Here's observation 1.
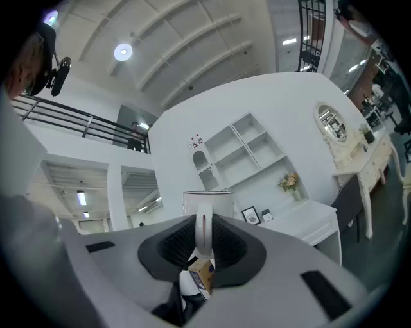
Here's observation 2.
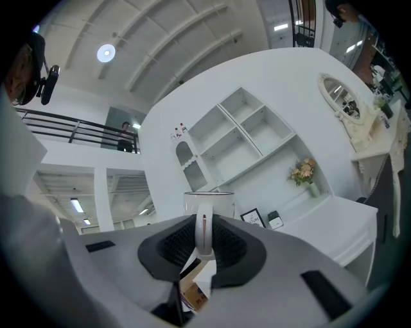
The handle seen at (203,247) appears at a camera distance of 9.0 cm.
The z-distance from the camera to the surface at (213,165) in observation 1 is 114.5 cm.
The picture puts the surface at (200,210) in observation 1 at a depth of 10.8 cm.
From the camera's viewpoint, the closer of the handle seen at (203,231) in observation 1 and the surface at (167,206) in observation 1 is the handle seen at (203,231) in observation 1.
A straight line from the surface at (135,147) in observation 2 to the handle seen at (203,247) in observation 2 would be 306.4 cm long.
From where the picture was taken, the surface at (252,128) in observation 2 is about 87.2 cm away.
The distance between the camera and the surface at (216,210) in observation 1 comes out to 11.4 cm.
